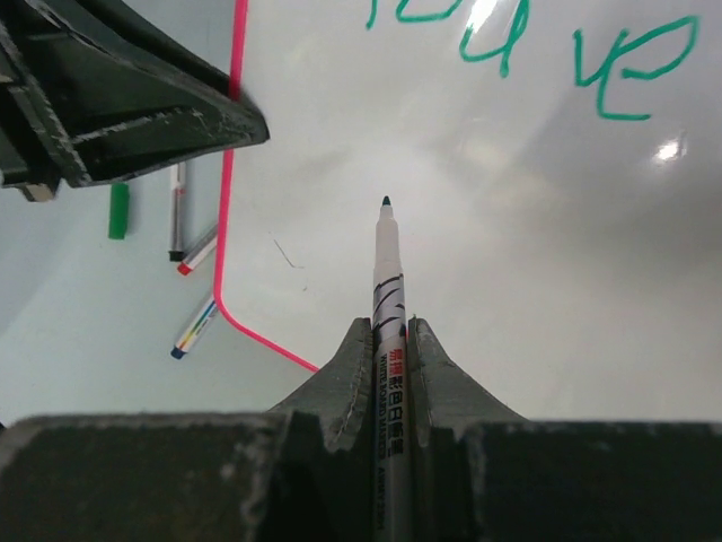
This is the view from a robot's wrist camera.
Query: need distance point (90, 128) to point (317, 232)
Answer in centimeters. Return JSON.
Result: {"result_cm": 10.9}
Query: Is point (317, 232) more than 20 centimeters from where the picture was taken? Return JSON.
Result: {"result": true}
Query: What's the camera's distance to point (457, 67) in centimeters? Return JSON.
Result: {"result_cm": 18.1}
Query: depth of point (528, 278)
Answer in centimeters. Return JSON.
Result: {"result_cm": 22.0}
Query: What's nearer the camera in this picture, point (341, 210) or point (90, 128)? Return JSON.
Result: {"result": "point (90, 128)"}
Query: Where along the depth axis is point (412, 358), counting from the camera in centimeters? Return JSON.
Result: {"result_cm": 10.7}
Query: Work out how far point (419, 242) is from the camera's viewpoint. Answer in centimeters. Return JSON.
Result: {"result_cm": 23.4}
